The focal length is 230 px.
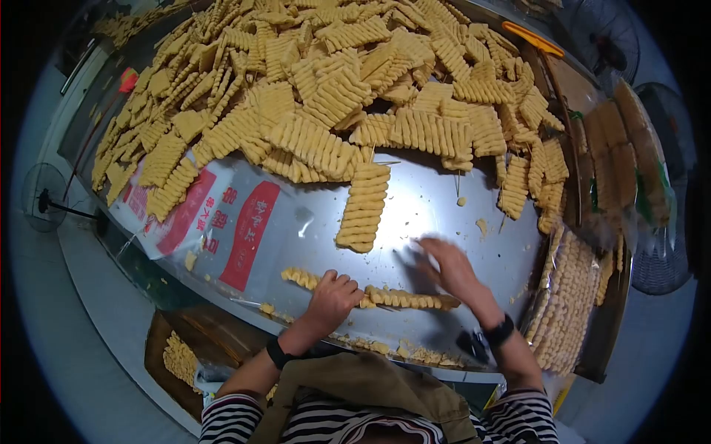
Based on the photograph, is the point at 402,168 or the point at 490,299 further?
the point at 402,168

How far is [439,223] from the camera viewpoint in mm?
466

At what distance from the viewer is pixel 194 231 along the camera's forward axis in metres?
0.457

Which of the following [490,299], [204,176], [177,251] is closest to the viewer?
[490,299]

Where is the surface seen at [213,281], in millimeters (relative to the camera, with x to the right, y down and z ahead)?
(-330, 138, 440)

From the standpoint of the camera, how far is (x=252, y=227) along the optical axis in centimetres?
46.3

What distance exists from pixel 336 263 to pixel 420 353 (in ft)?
0.863

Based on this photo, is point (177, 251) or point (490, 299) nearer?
point (490, 299)

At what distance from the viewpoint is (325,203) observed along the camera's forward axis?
466mm

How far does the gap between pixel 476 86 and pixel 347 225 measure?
46.3 centimetres

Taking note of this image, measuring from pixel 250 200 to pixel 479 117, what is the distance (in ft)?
1.848

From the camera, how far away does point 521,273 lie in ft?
1.436

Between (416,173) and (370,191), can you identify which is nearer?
(370,191)

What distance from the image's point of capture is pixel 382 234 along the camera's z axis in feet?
1.507

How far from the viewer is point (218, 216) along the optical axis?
47.1cm

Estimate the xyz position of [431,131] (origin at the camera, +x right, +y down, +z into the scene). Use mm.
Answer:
(151, -184, 416)

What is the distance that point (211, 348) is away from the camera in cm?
70.8

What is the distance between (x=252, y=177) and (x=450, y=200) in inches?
17.81

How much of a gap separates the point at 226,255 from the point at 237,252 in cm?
3.9

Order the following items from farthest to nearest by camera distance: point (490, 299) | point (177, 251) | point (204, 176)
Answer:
point (204, 176)
point (177, 251)
point (490, 299)

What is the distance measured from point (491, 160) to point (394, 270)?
1.217ft

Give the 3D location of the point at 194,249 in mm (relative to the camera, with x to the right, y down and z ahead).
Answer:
(-391, 65, 446)

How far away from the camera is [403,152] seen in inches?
19.28
